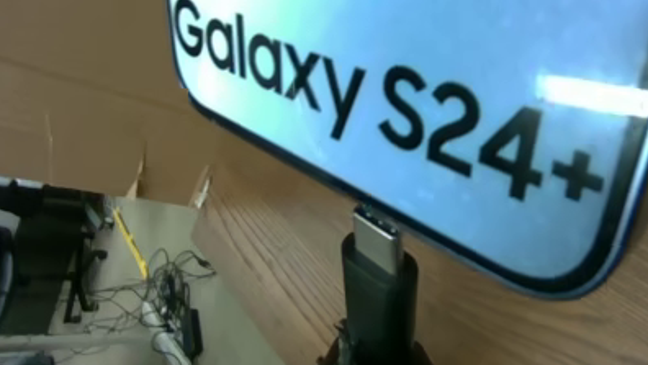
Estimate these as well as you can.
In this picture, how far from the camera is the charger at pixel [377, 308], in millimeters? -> 85 millimeters
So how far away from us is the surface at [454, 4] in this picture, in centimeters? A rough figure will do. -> 5 centimeters
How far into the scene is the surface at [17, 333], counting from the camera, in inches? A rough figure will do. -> 137 inches
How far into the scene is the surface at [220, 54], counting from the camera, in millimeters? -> 78 millimeters
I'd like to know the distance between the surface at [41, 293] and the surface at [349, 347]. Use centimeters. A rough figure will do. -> 396 centimeters
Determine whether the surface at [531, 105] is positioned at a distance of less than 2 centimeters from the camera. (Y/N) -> N
